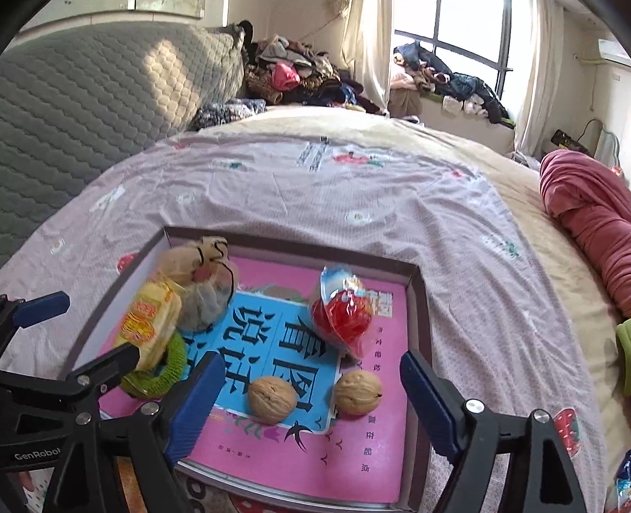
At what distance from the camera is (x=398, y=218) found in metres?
0.353

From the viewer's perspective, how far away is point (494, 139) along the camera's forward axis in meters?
1.982

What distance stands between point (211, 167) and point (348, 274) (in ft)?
1.331

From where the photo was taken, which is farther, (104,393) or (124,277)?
(124,277)

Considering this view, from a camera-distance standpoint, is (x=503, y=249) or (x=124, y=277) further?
(x=503, y=249)

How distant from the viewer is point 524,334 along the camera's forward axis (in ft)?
0.708

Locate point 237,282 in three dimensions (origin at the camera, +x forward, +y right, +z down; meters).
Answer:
(0.240, -0.075, 0.024)

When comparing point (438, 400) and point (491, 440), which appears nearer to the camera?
point (491, 440)

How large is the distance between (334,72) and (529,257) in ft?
6.151

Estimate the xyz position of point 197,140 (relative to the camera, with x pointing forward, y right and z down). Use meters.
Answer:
(0.638, -0.335, -0.340)

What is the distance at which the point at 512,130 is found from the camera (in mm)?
1845

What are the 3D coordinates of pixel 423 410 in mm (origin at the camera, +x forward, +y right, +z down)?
(82, 43, 59)

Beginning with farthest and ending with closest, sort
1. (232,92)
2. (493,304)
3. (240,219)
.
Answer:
1. (232,92)
2. (240,219)
3. (493,304)

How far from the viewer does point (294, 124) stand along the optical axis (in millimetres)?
888

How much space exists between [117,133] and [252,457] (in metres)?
0.909

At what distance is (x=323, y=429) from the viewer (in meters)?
0.155

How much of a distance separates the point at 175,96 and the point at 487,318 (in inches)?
46.21

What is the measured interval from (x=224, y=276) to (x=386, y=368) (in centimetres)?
16.4

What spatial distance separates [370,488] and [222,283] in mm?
207

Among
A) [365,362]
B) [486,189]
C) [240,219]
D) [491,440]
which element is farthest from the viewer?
[486,189]

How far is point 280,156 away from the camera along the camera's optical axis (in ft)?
1.742

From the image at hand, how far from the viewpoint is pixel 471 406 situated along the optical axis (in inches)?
2.56

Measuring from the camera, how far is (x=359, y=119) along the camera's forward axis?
107.1cm
